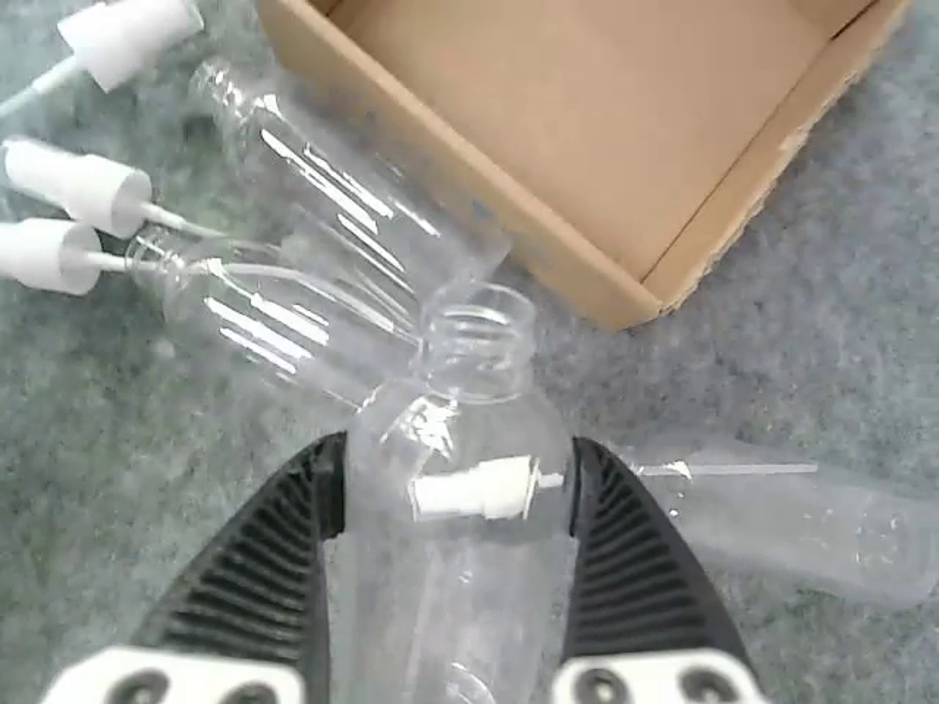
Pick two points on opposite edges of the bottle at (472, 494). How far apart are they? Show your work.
Real size ≈ 4.3 cm
Edge pixels: (347, 491), (571, 498)
Size in the image = √((571 - 347)² + (498 - 491)²) = 224 px
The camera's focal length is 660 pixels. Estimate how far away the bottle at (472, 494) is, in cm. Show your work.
Distance from the camera = focal length × real size / size in the image = 660 × 4.3 / 224 = 12.7 cm
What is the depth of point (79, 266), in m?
0.222
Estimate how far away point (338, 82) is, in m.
0.210
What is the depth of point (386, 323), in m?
0.237
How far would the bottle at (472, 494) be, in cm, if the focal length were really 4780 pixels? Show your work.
Distance from the camera = focal length × real size / size in the image = 4780 × 4.3 / 224 = 91.8 cm
